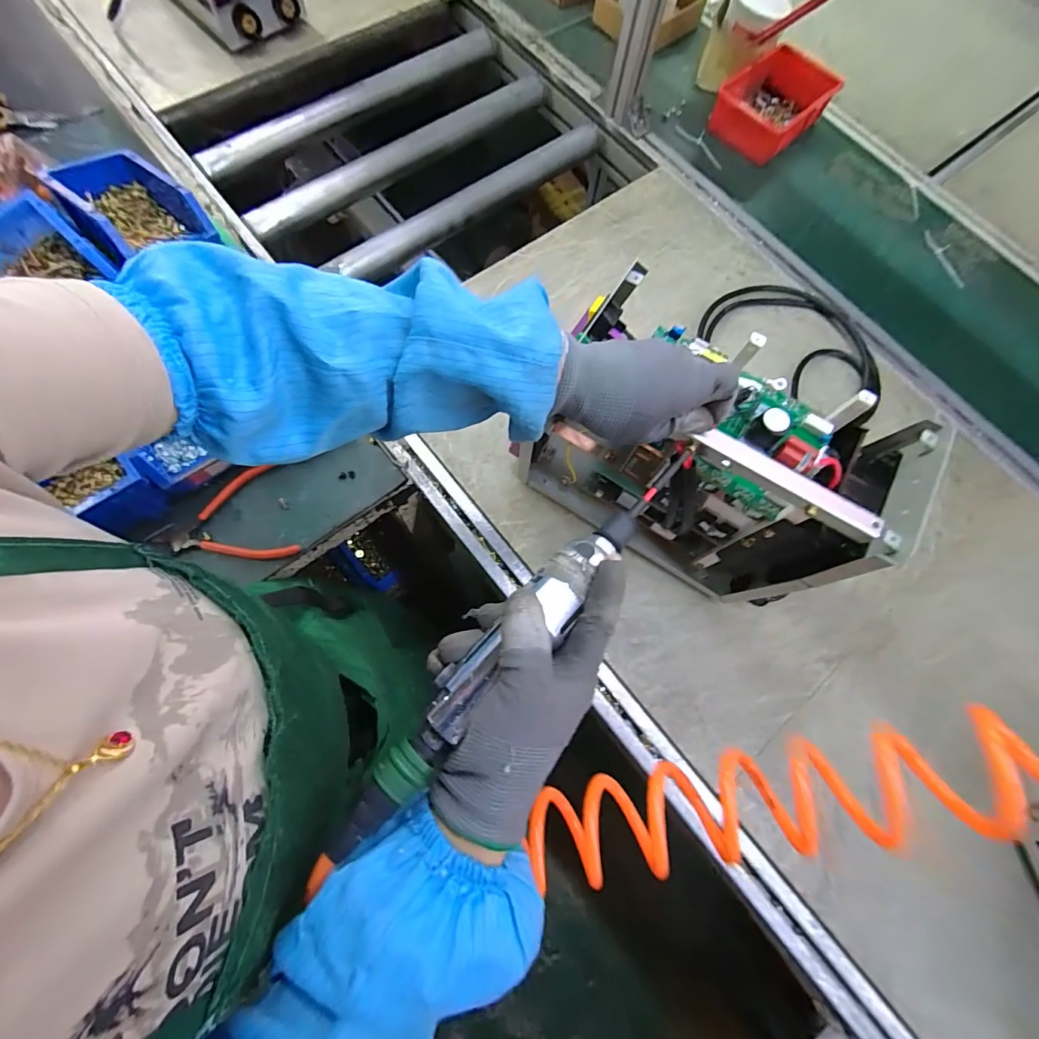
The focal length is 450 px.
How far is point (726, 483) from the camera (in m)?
0.383
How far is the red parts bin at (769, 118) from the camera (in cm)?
75.2
